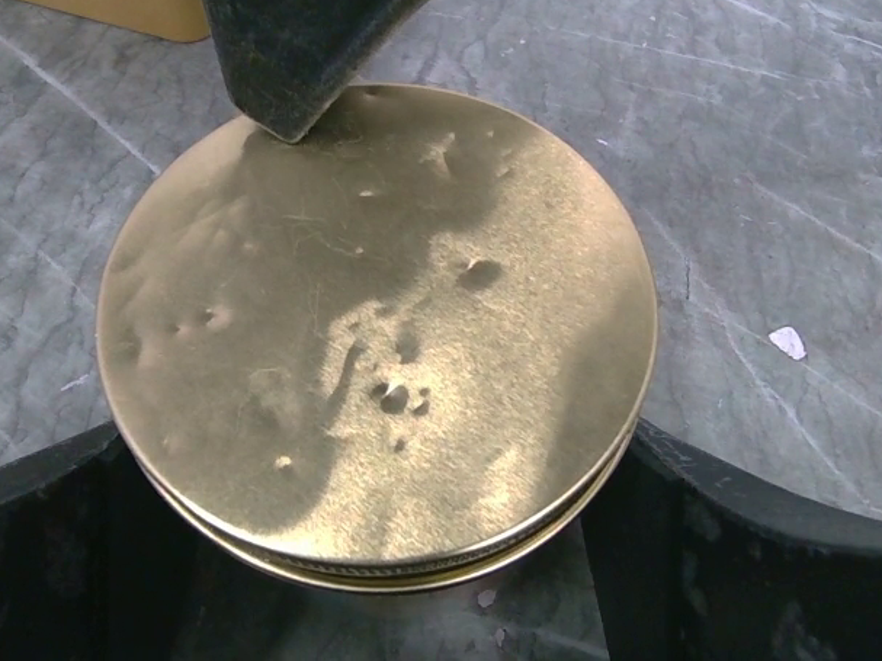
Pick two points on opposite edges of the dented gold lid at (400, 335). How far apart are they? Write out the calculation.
Physical size ≈ 7.7 cm
Opposite edges: (114, 413), (648, 268)
Apparent size = √((648 − 114)² + (413 − 268)²) = 553 px
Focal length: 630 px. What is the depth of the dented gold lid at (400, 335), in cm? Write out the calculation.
Distance from the camera = focal length × physical size / apparent size = 630 × 7.7 / 553 = 8.8 cm
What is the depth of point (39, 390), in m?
0.153
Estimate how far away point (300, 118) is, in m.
0.098
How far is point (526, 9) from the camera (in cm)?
24.3
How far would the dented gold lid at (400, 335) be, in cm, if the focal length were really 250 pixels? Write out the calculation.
Distance from the camera = focal length × physical size / apparent size = 250 × 7.7 / 553 = 3.5 cm
